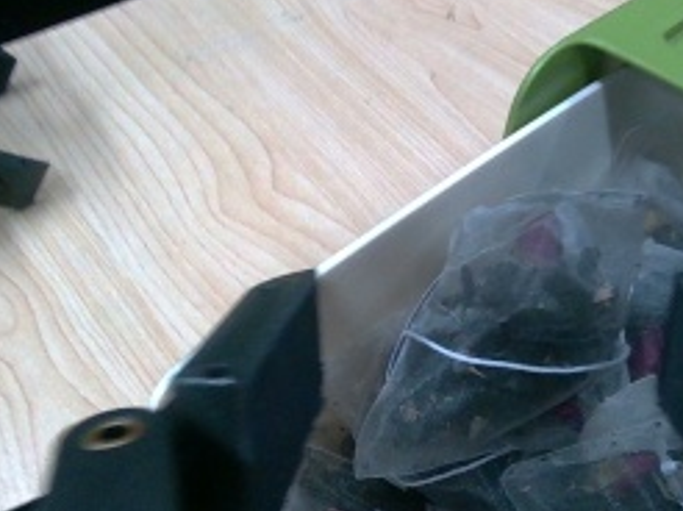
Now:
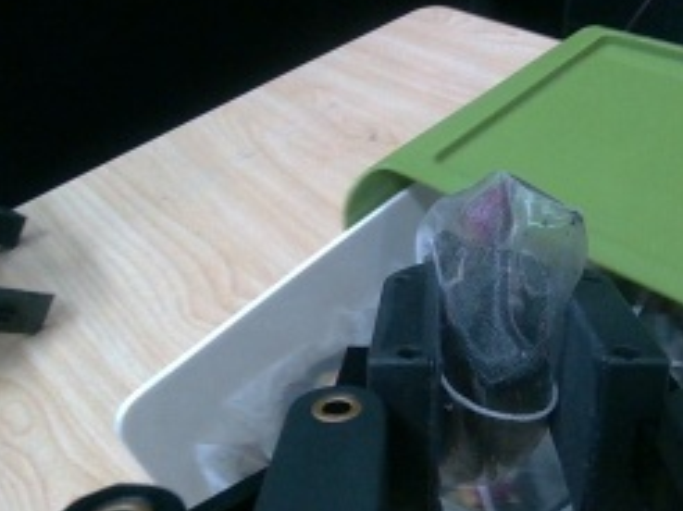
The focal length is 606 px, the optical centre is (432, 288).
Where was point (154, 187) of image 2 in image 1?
[177, 42]
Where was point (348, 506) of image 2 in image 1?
on the gripper
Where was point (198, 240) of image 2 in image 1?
[231, 116]
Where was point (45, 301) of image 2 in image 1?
[38, 170]
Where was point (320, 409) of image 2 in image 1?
on the gripper
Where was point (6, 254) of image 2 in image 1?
out of view
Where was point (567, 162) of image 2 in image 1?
out of view
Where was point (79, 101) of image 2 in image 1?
out of view
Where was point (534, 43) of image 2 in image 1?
out of view
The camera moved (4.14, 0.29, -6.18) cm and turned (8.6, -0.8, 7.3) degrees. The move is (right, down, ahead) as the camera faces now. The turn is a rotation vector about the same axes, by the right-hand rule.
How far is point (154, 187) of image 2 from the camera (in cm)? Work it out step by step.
In image 1: (177, 42)
Lens distortion: small
Without the rotation = (177, 42) rotated by (-8.6, 0.8, -7.3) degrees = (176, 175)
Disparity in x = 176 - 154 = 22 px
Pixels from centre = 176 - 432 = -256 px
Depth = (focal length * move right - pixels from centre * move ahead) / disparity = (606 * 4.14 - (-256) * (-6.18)) / 22 = (2508.84 - 1582.08) / 22 = 926.76 / 22 = 42.1 cm
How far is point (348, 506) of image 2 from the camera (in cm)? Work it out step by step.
In image 1: it moves with the camera, so can't triangulate
Estimated depth ≈ 5.6 cm
